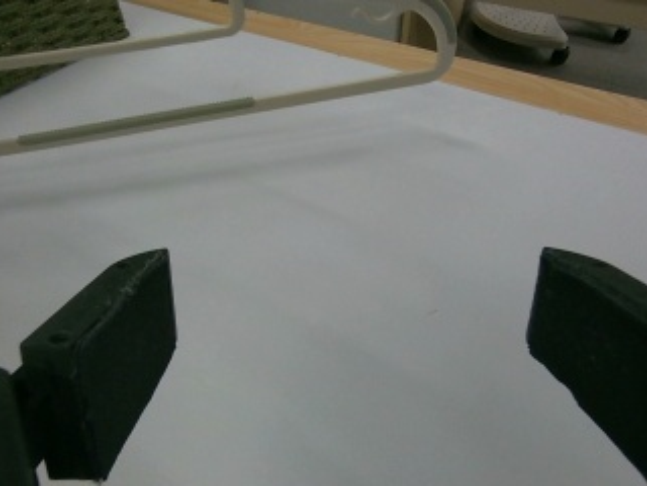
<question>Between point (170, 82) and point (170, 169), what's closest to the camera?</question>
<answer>point (170, 169)</answer>
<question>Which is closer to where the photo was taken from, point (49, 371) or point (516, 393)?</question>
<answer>point (49, 371)</answer>
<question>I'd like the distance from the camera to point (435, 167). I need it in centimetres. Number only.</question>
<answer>30</answer>
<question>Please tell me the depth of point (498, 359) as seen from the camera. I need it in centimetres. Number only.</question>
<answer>20</answer>
